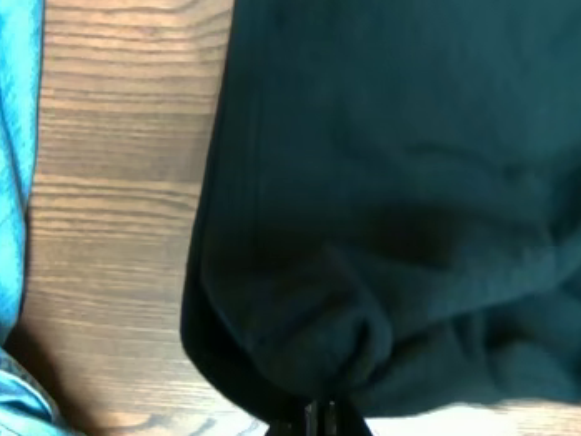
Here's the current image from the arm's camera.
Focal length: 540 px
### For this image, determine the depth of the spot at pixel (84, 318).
14.0 inches

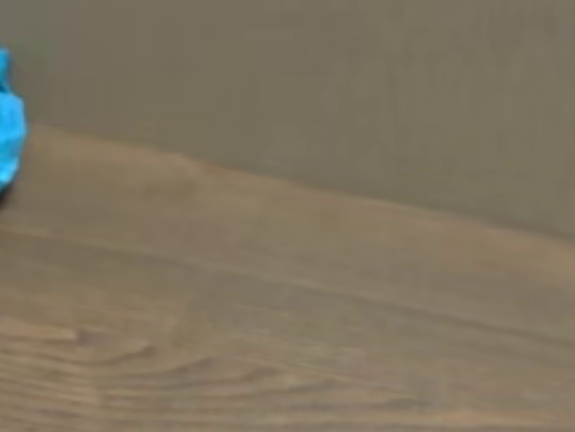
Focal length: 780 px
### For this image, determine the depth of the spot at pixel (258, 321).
17.1 inches

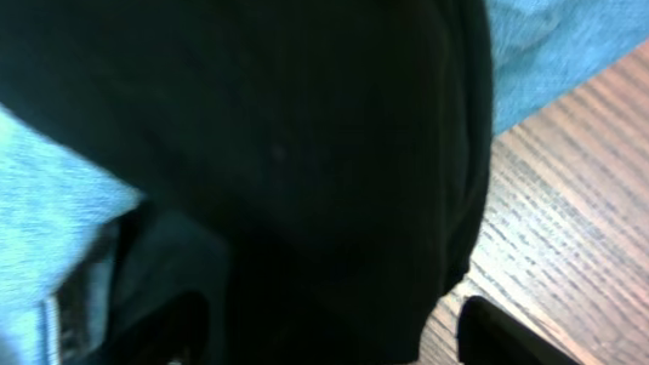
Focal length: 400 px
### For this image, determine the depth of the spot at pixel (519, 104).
6.0 inches

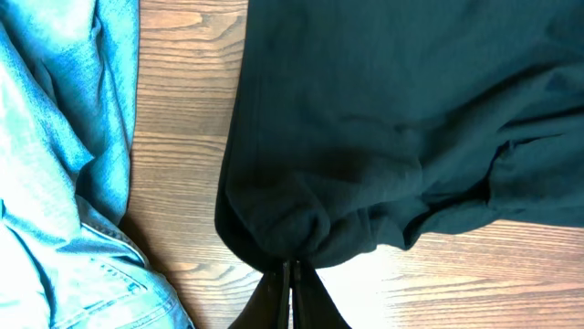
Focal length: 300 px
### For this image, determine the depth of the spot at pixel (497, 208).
12.8 inches

